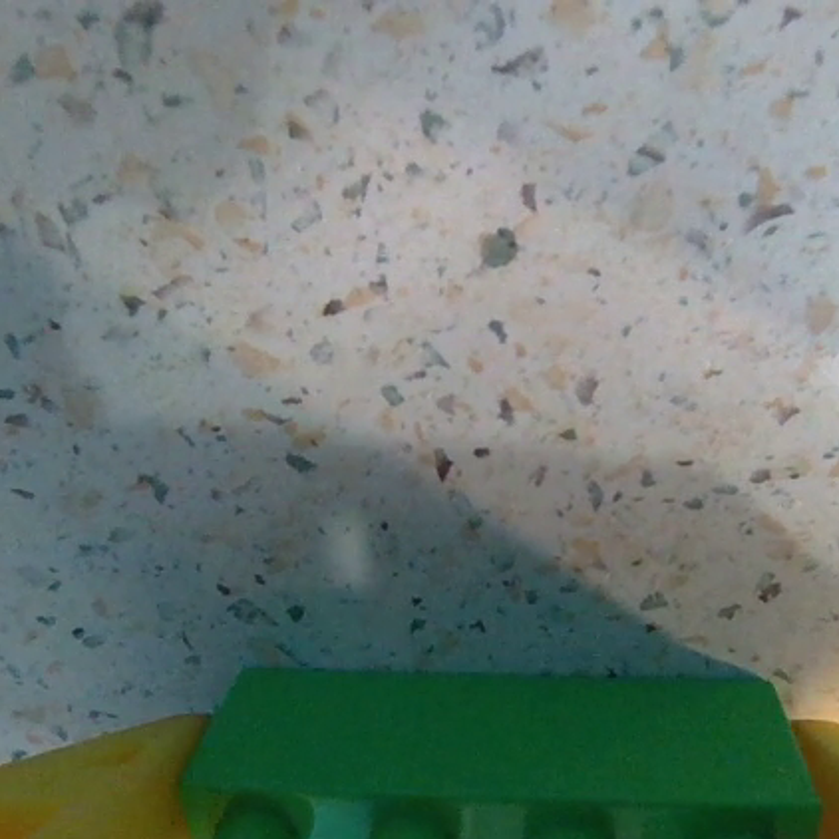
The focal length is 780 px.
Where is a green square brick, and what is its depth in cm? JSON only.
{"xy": [390, 814], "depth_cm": 7.6}
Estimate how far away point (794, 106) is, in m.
0.07
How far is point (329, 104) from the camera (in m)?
0.07
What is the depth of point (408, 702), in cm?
8.7
